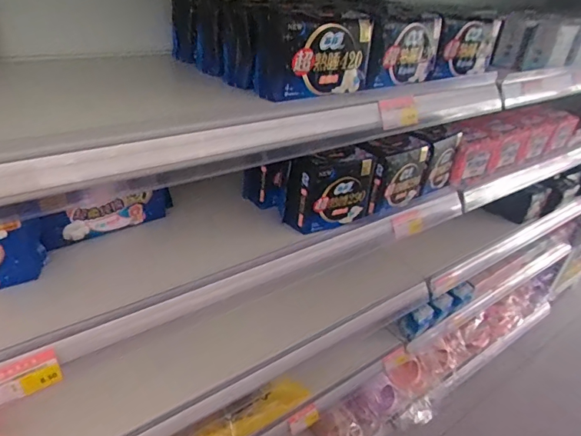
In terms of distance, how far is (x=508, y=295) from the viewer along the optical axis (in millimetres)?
1407

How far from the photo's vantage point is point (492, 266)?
124.2 cm

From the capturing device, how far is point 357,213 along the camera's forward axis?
26.76 inches

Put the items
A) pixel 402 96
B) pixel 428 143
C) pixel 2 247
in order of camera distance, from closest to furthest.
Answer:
pixel 2 247 → pixel 402 96 → pixel 428 143

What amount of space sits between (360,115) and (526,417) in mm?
1365

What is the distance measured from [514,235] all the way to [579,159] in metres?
0.304

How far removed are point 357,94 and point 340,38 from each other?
77 mm

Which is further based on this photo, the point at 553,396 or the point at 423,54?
the point at 553,396

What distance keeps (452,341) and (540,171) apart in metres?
0.540

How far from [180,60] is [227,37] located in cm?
12.5

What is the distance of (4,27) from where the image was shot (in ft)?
1.803

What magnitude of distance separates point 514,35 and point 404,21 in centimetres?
36.0

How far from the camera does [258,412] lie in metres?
0.837

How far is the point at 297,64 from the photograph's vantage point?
0.502 m

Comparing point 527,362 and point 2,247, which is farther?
point 527,362

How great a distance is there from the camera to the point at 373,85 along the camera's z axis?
595 millimetres

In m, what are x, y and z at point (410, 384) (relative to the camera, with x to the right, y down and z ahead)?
(0.333, 0.459, 1.209)

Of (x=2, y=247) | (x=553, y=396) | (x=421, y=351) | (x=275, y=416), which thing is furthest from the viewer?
(x=553, y=396)

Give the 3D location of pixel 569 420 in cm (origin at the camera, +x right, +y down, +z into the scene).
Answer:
(93.0, 67.4, 145.9)

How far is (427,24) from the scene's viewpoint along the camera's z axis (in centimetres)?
61.2

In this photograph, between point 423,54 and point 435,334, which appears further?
point 435,334

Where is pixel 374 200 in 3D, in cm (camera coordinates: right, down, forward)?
(13.2, -2.8, 68.8)

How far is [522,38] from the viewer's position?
82.1 centimetres
